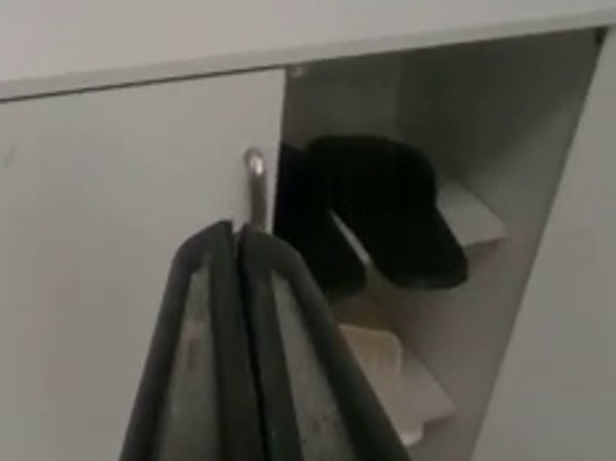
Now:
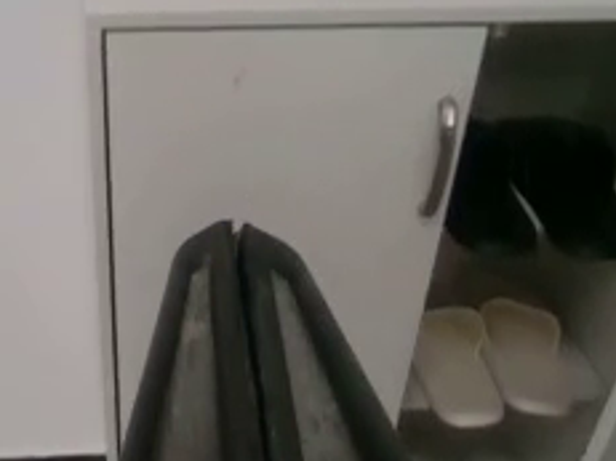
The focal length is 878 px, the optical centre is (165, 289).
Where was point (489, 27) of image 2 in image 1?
[287, 69]
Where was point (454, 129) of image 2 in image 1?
[265, 176]
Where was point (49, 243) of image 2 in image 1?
out of view
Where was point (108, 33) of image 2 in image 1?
out of view
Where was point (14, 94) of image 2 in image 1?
out of view
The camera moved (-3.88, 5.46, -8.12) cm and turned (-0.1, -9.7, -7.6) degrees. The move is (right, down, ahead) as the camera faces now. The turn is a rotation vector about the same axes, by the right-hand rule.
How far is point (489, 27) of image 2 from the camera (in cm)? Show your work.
Match in image 1: (287, 69)
Lens distortion: small
Without the rotation = (287, 69) rotated by (0.1, 9.7, 7.6) degrees = (473, 87)
Shift in y = 87 - 27 = 60 px
Pixels from centre = 87 - 289 = -202 px
Depth = (focal length * move down - pixels from centre * move ahead) / shift = (878 * 5.46 - (-202) * (-8.12)) / 60 = (4793.88 - 1640.24) / 60 = 3153.64 / 60 = 52.6 cm
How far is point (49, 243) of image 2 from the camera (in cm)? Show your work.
Match in image 1: out of view, so can't triangulate
Depth by eye ≈ 93.1 cm
